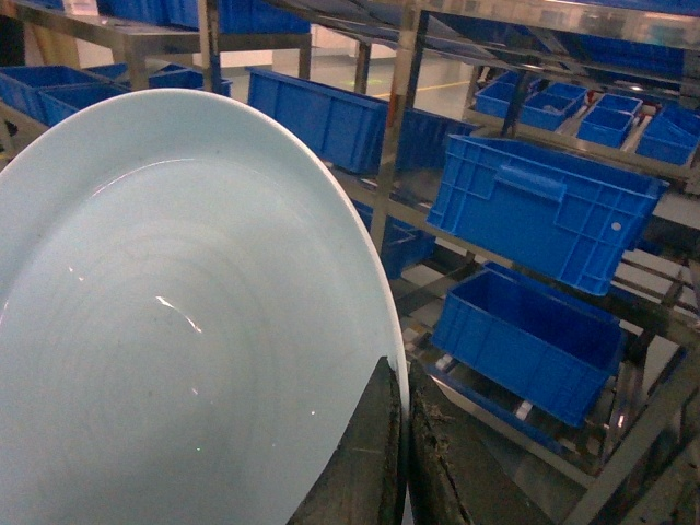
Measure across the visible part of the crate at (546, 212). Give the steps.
Real size ≈ 32.3 cm
Edge pixels: (442, 182), (637, 240)
Size in the image = √((637 − 442)² + (240 − 182)²) = 203 px
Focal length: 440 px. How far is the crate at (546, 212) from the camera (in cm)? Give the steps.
Distance from the camera = focal length × real size / size in the image = 440 × 32.3 / 203 = 70.0 cm
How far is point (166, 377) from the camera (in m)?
0.132
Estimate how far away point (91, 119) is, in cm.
13.5
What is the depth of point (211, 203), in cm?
13.6
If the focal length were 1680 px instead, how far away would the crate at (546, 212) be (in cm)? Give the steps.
Distance from the camera = focal length × real size / size in the image = 1680 × 32.3 / 203 = 267.3 cm
